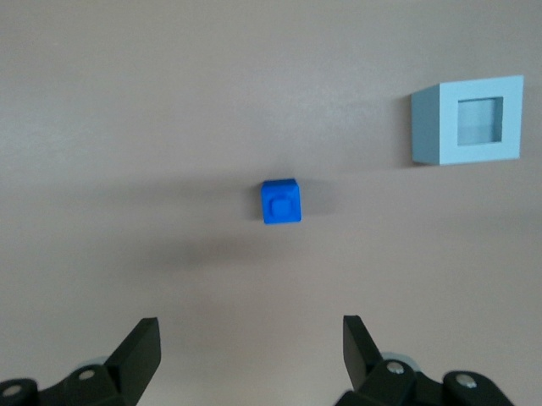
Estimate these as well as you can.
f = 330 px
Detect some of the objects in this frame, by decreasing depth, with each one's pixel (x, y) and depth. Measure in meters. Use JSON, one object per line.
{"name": "blue cube", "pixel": [280, 199], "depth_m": 0.388}
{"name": "light blue box", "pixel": [478, 120], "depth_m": 0.373}

